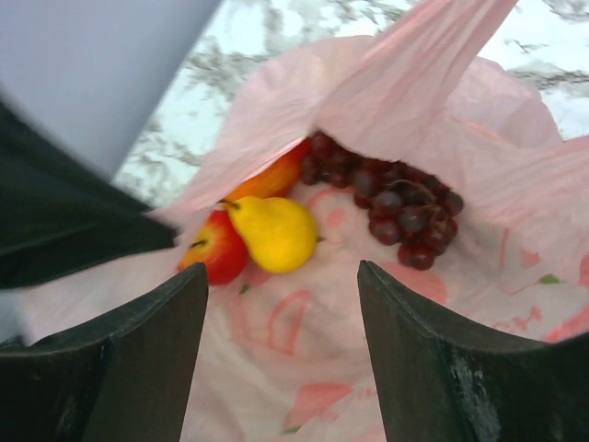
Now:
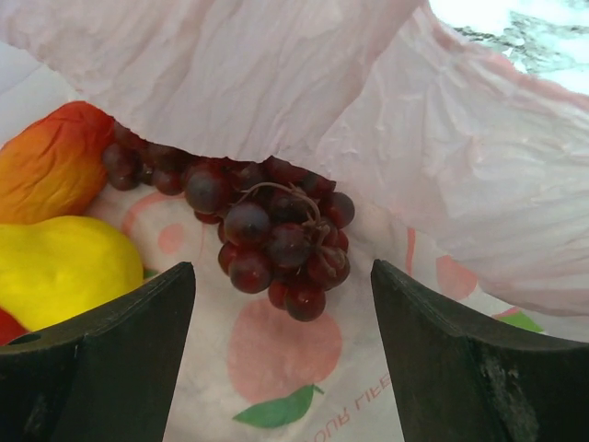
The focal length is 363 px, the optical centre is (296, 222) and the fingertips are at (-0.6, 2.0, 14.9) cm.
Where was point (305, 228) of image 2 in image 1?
[424, 208]
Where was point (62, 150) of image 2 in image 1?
[280, 159]
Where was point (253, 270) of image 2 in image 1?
[389, 230]
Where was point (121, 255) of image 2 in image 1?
[307, 223]
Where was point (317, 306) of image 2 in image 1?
[428, 261]
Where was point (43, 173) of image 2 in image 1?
[270, 171]
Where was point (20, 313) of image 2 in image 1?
[254, 245]
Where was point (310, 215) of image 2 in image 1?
[428, 200]
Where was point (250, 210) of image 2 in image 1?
[390, 194]
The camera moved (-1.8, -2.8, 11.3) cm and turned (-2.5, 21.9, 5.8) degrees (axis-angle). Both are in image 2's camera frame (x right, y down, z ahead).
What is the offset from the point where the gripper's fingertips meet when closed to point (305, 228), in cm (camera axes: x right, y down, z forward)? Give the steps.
Match in image 1: (424, 208)
Lens distortion: small
Corrected for the turn = (424, 208) rotated by (2.5, -21.9, -5.8) degrees = (278, 188)
Parallax in y = 188 − 228 = -40 px
Pixels from centre = 188 − 222 = -34 px
Depth = (focal length × move down − pixels from centre × move ahead) / parallax = (363 × (-2.8) − (-34) × 11.3) / (-40) = (-1016.4 − (-384.2)) / (-40) = -632.2 / (-40) = 15.8 cm
Right of the camera = (x − centre x) × depth / focal length = (305 − 296) × 15.8 / 363 = 0.4 cm
Down from the camera = (y − centre y) × depth / focal length = (228 − 222) × 15.8 / 363 = 0.3 cm
Offset = (right, down, depth) − fingertips = (0.4, 0.3, 15.8) − (-0.6, 2.0, 14.9) = (1.0, -1.7, 0.9) cm
If I closed now, would that point be between the fingertips? no
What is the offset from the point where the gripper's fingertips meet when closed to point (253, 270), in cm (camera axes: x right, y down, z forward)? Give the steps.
Match in image 1: (389, 230)
Lens distortion: small
Corrected for the turn = (389, 230) rotated by (2.5, -21.9, -5.8) degrees = (248, 212)
Parallax in y = 212 − 270 = -58 px
Pixels from centre = 212 − 222 = -10 px
Depth = (focal length × move down − pixels from centre × move ahead) / parallax = (363 × (-2.8) − (-10) × 11.3) / (-58) = (-1016.4 − (-113)) / (-58) = -903.4 / (-58) = 15.6 cm
Right of the camera = (x − centre x) × depth / focal length = (253 − 296) × 15.6 / 363 = -1.8 cm
Down from the camera = (y − centre y) × depth / focal length = (270 − 222) × 15.6 / 363 = 2.1 cm
Offset = (right, down, depth) − fingertips = (-1.8, 2.1, 15.6) − (-0.6, 2.0, 14.9) = (-1.2, 0.1, 0.7) cm
If I closed now, would that point be between the fingertips? yes
